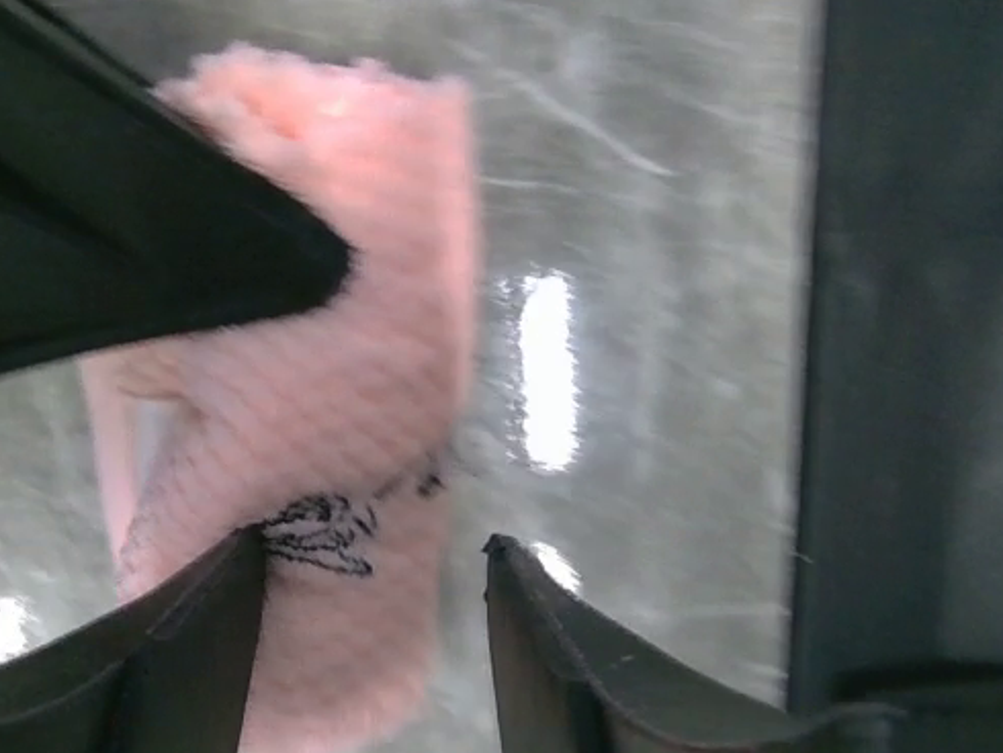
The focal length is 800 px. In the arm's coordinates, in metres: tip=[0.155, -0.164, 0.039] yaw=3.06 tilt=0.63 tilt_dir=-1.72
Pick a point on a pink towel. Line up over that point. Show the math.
Pink towel: pixel (306, 426)
Spot straight below the gripper: (372, 529)
Error right in the picture: about -0.012 m
Error up in the picture: about 0.022 m
Picture right, in the arm's axes = (cos(yaw), sin(yaw)) = (cos(3.06), sin(3.06)) = (-0.997, 0.082)
Picture up, in the arm's axes = (-sin(yaw), cos(yaw)) = (-0.082, -0.997)
Move = error right * picture right + error up * picture up = -0.012 * (-0.997, 0.082) + 0.022 * (-0.082, -0.997) = (0.010, -0.023) m
Goal = tip + move = (0.155, -0.164) + (0.010, -0.023) = (0.165, -0.187) m
Length of the move = sqrt(0.010^2 + (-0.023)^2) = 0.025 m
Lined up before moving (within 0.02 m)? 0.025 >= 0.02, so no
